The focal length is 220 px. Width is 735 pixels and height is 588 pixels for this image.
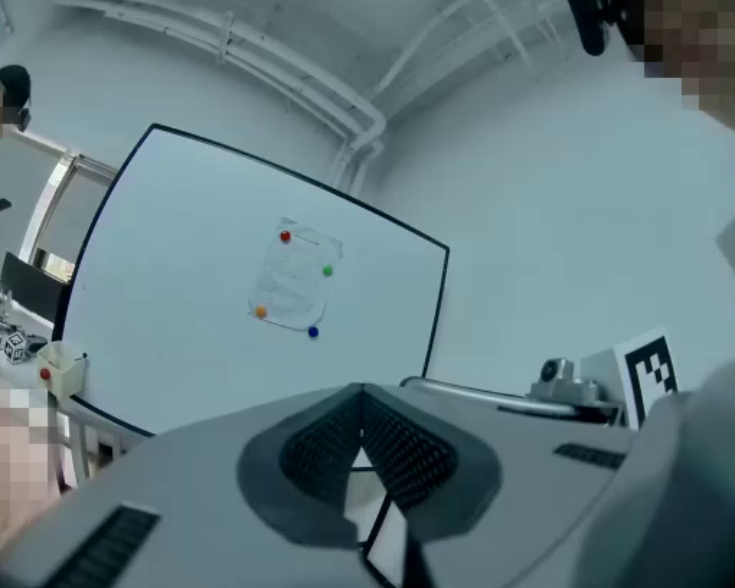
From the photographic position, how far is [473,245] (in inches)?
42.12

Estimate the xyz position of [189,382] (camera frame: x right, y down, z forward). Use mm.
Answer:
(-459, 242, 453)

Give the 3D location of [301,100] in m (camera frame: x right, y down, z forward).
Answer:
(-0.494, -1.485, 1.259)

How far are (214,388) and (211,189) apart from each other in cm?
55.1

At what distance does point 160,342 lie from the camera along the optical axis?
42.5 centimetres

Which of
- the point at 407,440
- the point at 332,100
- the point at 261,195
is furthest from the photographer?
the point at 332,100

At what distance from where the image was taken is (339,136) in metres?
1.562

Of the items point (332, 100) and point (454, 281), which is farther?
point (332, 100)

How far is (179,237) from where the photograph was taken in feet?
1.488

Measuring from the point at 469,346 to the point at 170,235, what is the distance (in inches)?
47.25

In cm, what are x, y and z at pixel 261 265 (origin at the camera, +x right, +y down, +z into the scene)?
(-29.1, -7.5, 55.5)

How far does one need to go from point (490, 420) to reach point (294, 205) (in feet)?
2.198

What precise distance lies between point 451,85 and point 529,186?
1422 millimetres

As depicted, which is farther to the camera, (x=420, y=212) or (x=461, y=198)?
(x=420, y=212)

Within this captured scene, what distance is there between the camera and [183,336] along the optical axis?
1.492 ft

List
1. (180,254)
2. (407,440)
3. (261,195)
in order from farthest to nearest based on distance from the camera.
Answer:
(261,195)
(180,254)
(407,440)

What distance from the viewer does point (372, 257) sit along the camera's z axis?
71.0cm

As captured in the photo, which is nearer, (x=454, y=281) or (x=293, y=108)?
(x=454, y=281)

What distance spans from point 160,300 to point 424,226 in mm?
1380

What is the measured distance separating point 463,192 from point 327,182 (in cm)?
96.5

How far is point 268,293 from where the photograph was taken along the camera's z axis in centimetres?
56.1

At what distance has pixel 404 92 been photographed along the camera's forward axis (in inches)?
57.21

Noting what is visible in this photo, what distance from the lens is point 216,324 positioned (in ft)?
1.630
